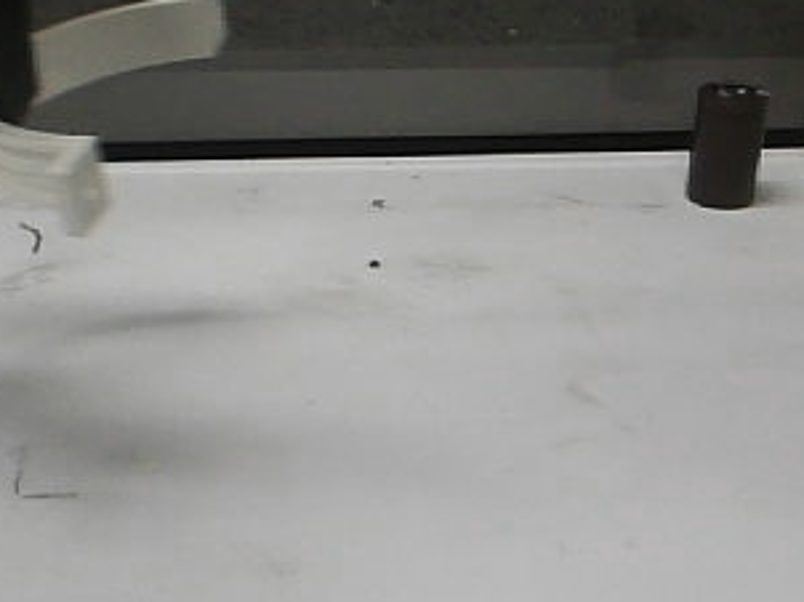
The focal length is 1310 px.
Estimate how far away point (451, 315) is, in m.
0.51
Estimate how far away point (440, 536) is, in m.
0.38
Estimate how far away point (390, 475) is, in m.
0.41
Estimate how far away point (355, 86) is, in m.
0.66
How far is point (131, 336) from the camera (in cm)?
50.0
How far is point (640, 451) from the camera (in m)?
0.42
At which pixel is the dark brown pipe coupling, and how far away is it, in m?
(730, 118), 0.574 m
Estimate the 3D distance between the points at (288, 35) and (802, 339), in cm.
27.4
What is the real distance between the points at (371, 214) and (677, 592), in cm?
27.6
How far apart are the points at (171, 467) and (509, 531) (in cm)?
10.9
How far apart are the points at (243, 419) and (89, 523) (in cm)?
7.2
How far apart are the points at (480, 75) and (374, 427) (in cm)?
26.8
